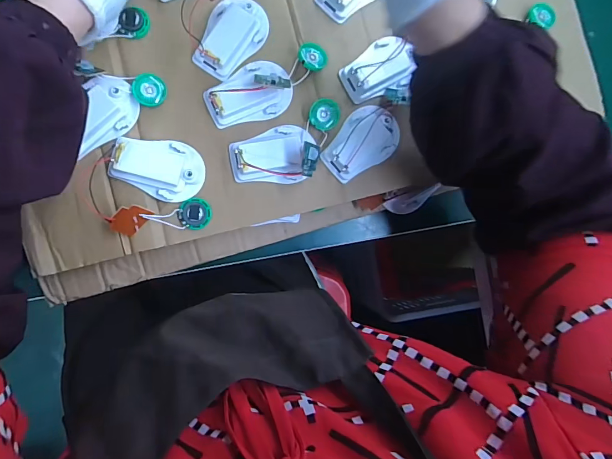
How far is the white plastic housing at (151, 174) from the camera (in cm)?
32.9
